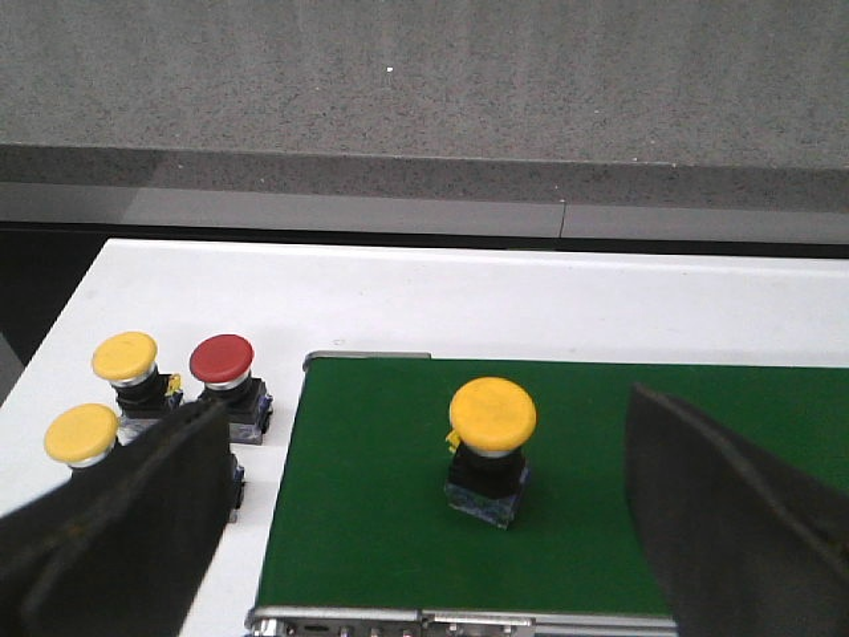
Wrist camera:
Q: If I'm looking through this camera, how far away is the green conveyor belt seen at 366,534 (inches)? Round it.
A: 13
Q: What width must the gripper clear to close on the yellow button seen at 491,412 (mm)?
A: 39
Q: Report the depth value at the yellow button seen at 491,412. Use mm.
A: 298
